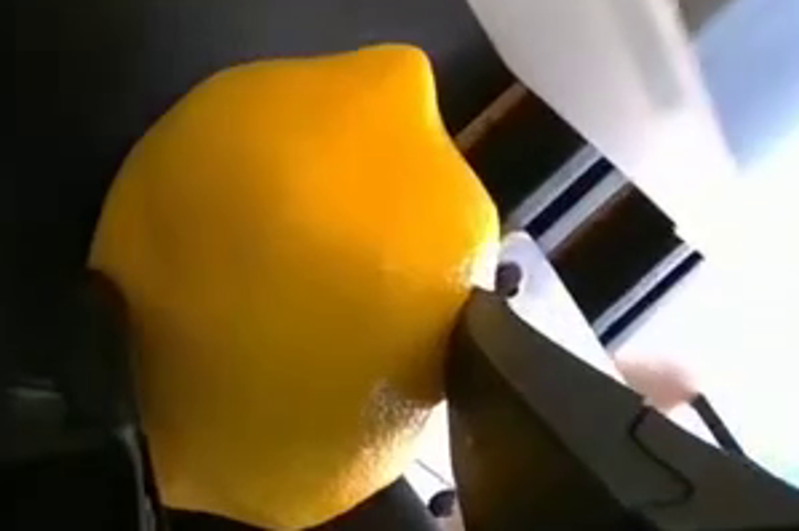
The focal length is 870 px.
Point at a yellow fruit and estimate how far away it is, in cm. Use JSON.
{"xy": [300, 220], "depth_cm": 9.4}
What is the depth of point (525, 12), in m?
0.154
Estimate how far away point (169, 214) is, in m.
0.101
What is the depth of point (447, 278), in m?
0.098
